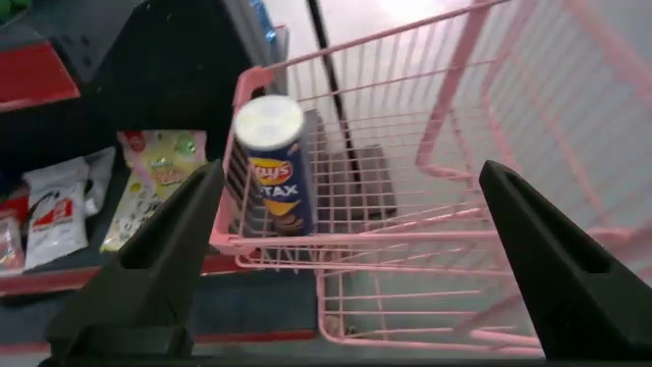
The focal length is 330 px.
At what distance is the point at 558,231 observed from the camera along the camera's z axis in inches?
3.51

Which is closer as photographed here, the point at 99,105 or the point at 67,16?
the point at 67,16

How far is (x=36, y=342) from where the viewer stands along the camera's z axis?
103.7cm

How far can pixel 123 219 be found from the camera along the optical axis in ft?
2.163

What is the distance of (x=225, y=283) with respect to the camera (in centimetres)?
100.8

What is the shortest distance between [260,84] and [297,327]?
25.77 inches

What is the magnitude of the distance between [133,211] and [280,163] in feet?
1.577

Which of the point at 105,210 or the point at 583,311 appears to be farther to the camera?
the point at 105,210

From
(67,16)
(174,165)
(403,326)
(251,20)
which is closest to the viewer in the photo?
(67,16)

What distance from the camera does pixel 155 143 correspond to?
532mm

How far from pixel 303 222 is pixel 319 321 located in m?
0.545

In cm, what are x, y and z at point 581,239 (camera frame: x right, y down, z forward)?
(6.5, 1.4, 8.5)

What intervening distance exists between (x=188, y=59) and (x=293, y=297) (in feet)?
2.158

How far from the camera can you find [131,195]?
2.264 ft

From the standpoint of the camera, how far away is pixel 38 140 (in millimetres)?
774

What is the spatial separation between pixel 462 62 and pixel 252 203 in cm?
41.6

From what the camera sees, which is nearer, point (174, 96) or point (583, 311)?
point (583, 311)

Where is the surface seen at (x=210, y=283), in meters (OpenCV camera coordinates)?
(-0.347, 0.301, 1.016)

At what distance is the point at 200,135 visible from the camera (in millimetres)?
502

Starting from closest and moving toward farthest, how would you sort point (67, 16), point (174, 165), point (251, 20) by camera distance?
point (67, 16) < point (174, 165) < point (251, 20)

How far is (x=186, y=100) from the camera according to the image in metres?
0.681

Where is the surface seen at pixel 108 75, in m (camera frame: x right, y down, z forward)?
(-0.413, -0.210, 0.635)
